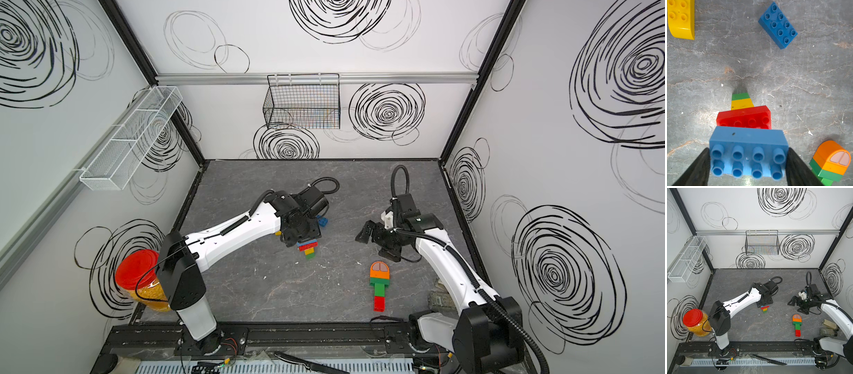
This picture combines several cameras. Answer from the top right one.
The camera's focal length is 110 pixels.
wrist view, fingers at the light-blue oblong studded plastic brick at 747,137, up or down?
Up.

